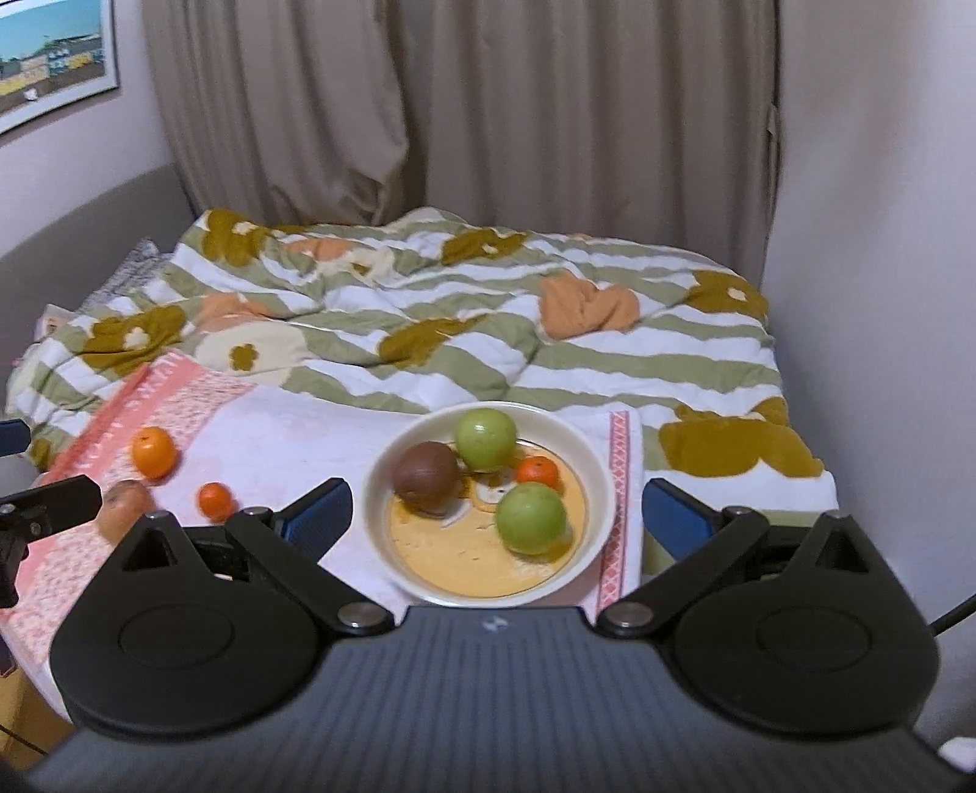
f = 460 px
If this photo were rotated 90 degrees clockwise, would the green fruit located at (530,518) end up above or below the larger orange located at (154,452)?
A: above
B: below
Answer: B
Split the photo with one vertical cut so the larger orange located at (154,452) and the green fruit located at (530,518) land in different parts: is the green fruit located at (530,518) in the left or right part?
A: right
B: left
Answer: A
